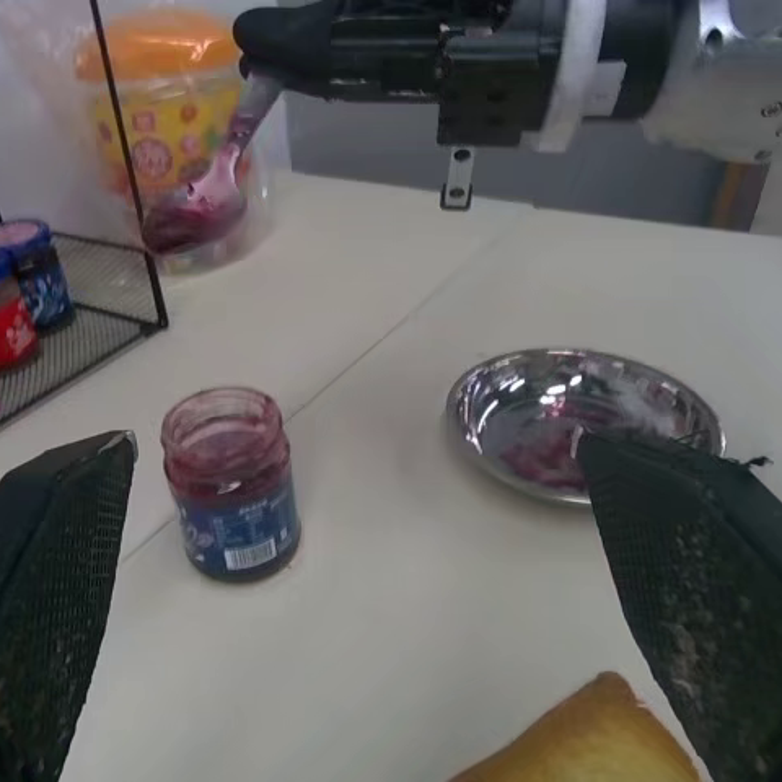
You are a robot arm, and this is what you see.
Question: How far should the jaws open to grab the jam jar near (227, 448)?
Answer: 52 mm

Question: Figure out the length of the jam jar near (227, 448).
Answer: 89 mm

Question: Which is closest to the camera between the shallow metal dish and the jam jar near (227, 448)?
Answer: The jam jar

